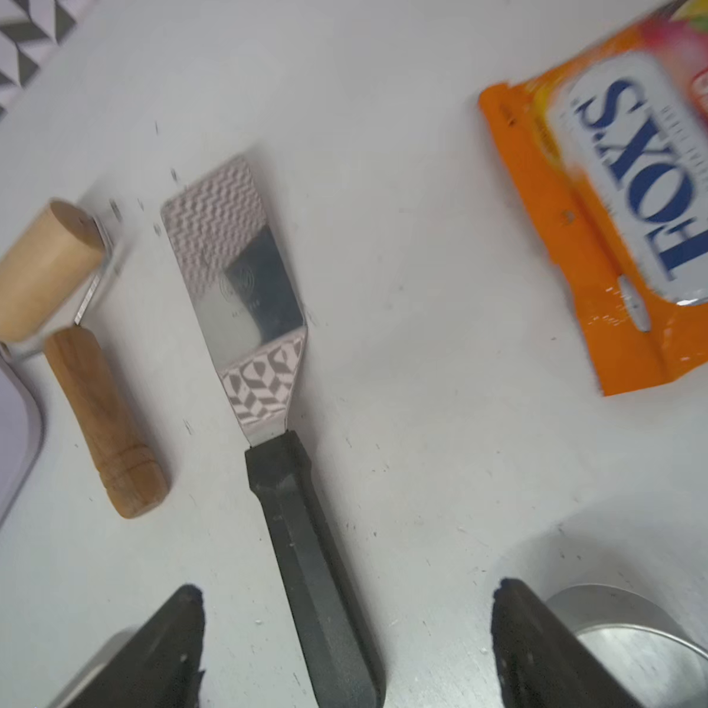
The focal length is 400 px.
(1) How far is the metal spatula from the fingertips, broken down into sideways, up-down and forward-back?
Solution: left: 1.5 inches, up: 0.5 inches and forward: 5.6 inches
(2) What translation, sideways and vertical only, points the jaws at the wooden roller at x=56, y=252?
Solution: left: 6.4 inches and up: 1.5 inches
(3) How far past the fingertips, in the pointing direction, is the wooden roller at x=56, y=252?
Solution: approximately 7.2 inches
